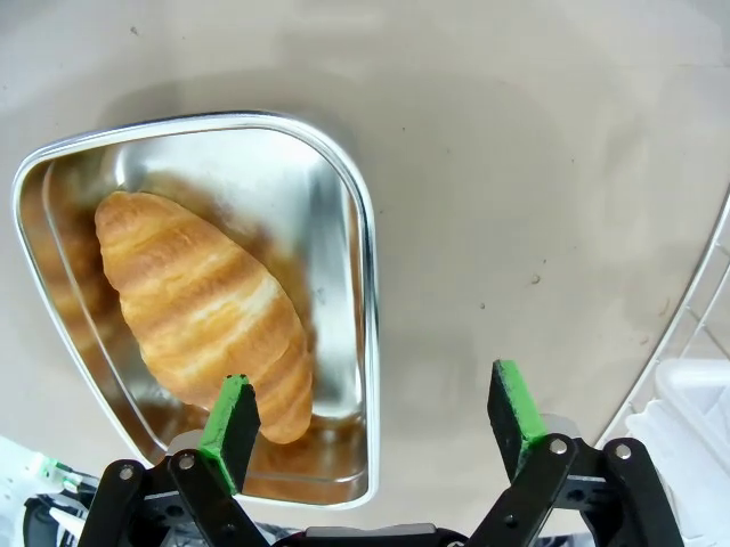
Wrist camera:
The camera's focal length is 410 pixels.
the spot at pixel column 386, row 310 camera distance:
18.6cm
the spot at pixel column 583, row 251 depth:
16.1cm
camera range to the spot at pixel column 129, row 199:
14.4cm
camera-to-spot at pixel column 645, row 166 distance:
13.7cm
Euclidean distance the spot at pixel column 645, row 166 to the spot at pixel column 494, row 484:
23.6cm
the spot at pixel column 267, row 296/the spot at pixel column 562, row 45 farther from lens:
the spot at pixel column 267, row 296
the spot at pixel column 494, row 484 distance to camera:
27.0cm
